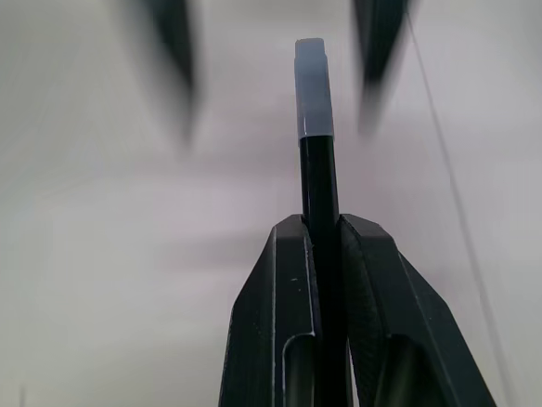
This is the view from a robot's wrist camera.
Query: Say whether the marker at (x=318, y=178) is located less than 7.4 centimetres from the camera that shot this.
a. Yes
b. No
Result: b.
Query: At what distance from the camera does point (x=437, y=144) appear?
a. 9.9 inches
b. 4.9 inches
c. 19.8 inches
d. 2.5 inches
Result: a.
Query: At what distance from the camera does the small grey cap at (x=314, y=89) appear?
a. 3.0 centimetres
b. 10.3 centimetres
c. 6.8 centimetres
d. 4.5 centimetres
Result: b.
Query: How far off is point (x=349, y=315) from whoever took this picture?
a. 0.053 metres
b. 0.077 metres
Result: b.
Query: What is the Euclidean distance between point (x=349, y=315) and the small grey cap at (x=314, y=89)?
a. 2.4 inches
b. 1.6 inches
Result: a.
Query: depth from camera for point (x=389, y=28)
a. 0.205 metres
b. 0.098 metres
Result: b.
